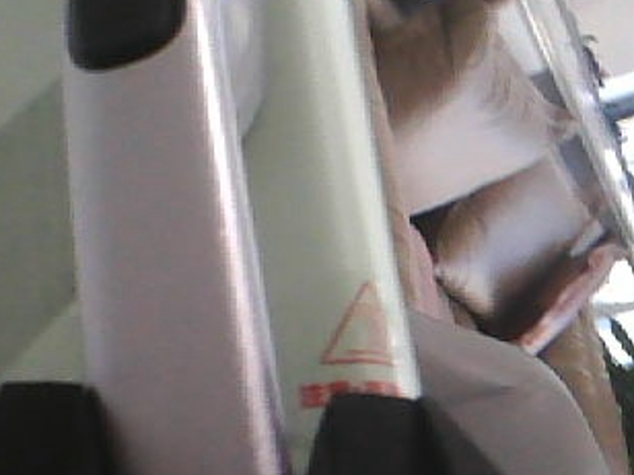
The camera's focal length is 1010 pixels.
the spot at pixel (322,278) distance to camera (mm): 144
line length the spot at pixel (108,418) to the spot at pixel (340,15) (mm): 82
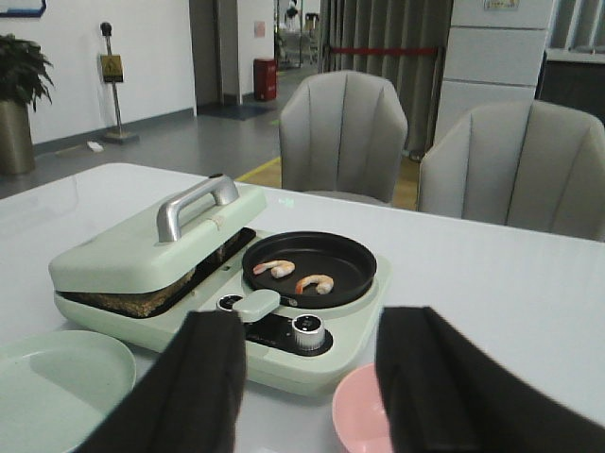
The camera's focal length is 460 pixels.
the spot at pixel (438,157) distance to camera (mm): 1265
line length the spot at pixel (539,345) to the spot at pixel (44,253) (mm): 715
